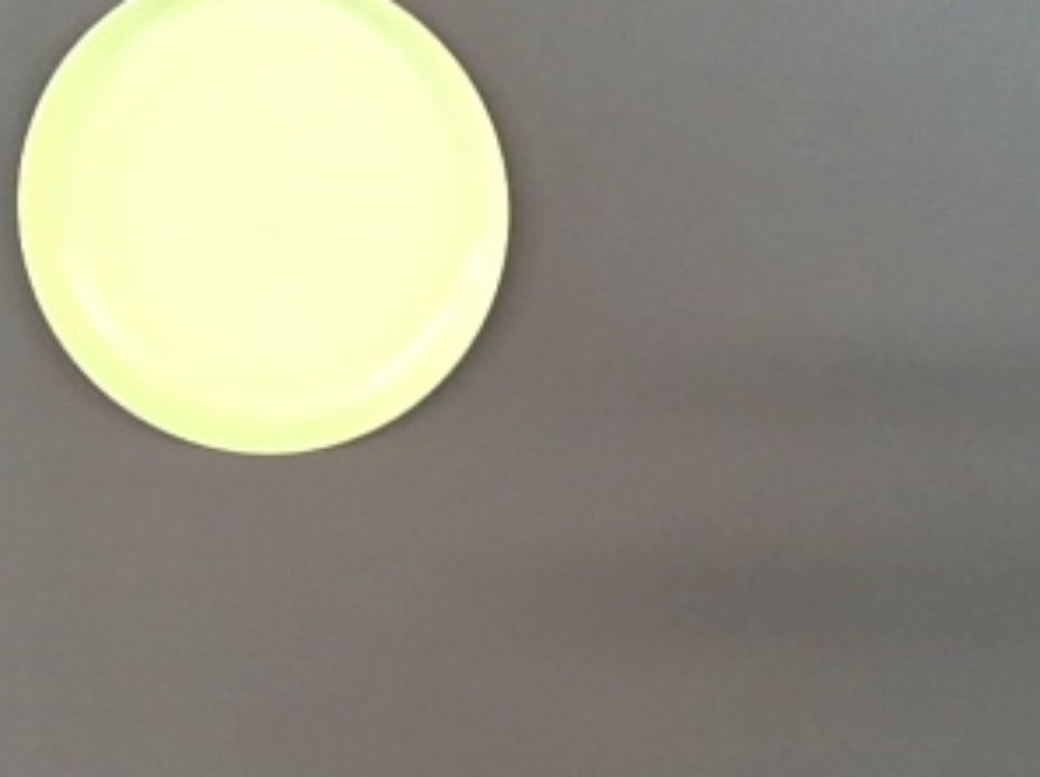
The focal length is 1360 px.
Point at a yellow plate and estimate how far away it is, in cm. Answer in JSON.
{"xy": [264, 183], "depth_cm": 52.4}
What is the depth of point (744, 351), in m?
0.56
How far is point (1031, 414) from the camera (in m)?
0.57
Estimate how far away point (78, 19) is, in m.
0.51
